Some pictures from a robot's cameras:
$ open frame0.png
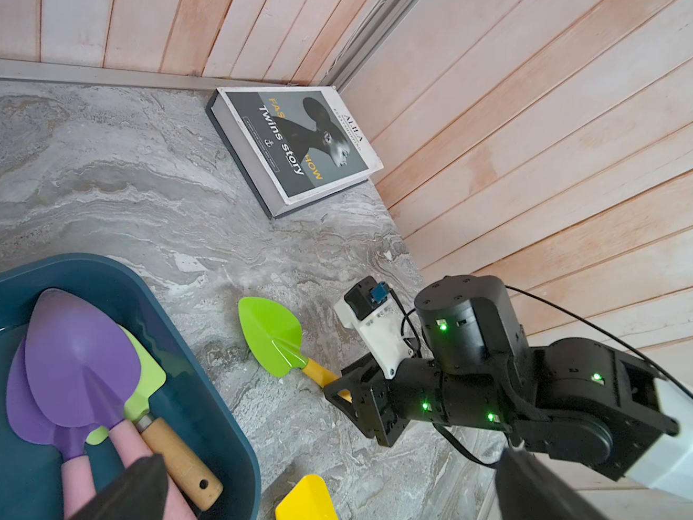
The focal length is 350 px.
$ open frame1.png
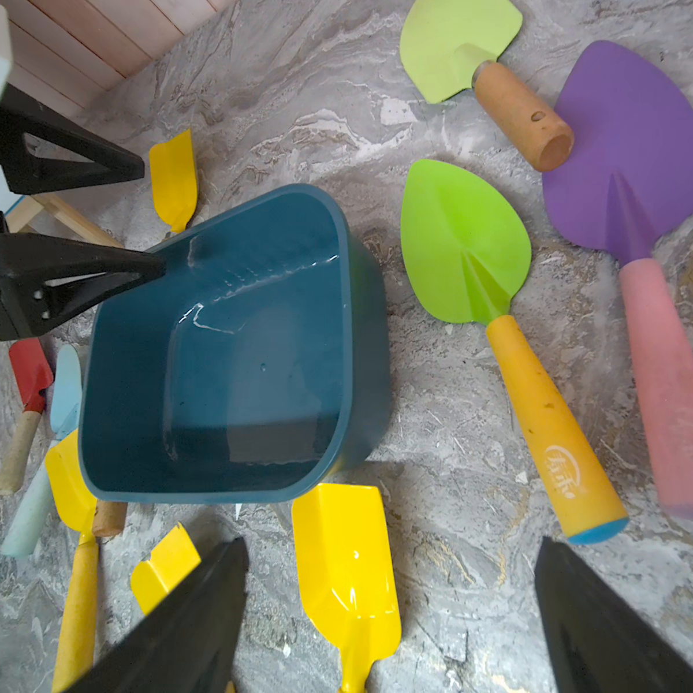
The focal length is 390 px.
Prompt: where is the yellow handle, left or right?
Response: right

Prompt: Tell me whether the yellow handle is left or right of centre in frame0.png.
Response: left

